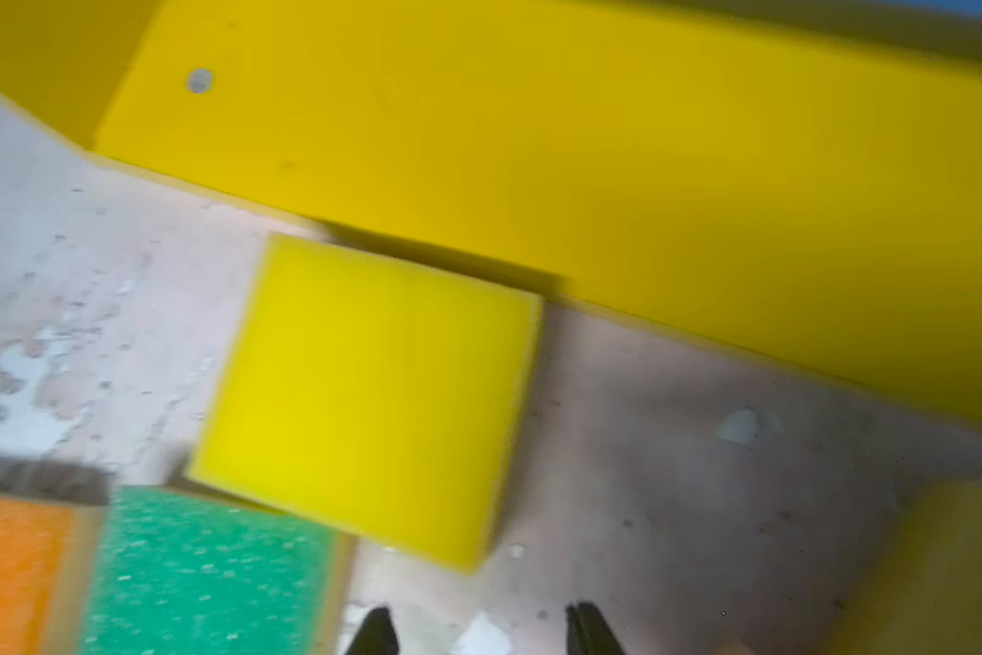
After a horizontal flip of this frame, like a selfie preview, where would the green sponge near (216, 597) appear: left or right? Return JSON.
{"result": "right"}
Does a rightward nudge carry the green sponge near (216, 597) away from the centre or toward the centre of the image? Return JSON.
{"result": "toward the centre"}
